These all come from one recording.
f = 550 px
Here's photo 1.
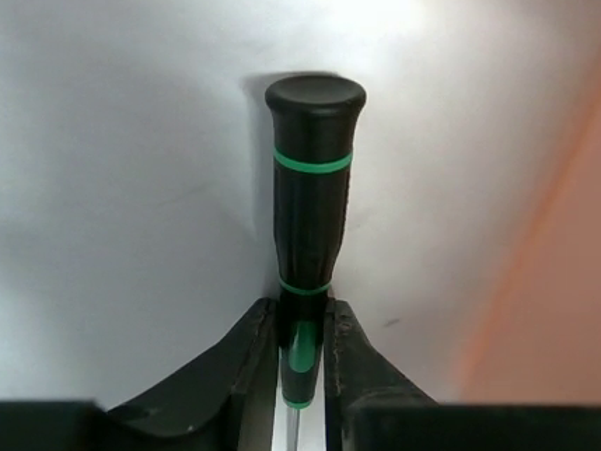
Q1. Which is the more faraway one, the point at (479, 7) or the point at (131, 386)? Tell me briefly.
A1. That would be the point at (131, 386).

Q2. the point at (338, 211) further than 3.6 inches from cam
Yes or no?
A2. Yes

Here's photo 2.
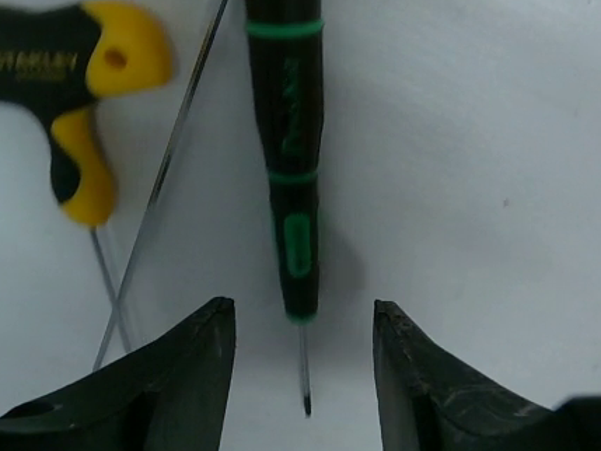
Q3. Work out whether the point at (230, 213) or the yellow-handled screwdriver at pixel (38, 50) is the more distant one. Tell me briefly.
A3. The point at (230, 213), I'd say.

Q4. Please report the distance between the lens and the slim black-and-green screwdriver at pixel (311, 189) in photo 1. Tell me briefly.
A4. About 4.6 inches.

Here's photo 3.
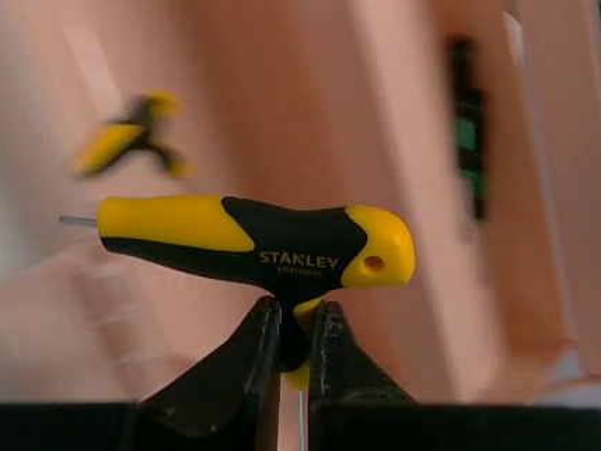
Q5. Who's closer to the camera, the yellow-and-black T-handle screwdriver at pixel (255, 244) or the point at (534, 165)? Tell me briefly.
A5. Pretty sure it's the yellow-and-black T-handle screwdriver at pixel (255, 244).

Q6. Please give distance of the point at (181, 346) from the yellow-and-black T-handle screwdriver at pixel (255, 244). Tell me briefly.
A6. Close to 10.6 inches.

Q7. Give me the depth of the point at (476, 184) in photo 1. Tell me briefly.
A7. I'd say 5.4 inches.

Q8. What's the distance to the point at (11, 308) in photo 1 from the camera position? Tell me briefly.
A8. 5.2 inches.

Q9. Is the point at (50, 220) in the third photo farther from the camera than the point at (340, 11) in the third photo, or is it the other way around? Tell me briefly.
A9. The point at (50, 220) in the third photo is the more distant one.

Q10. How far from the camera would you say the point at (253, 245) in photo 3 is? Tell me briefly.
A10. Roughly 5.1 inches.

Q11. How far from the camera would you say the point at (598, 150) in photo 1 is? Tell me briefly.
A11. Looks like 5.1 inches.

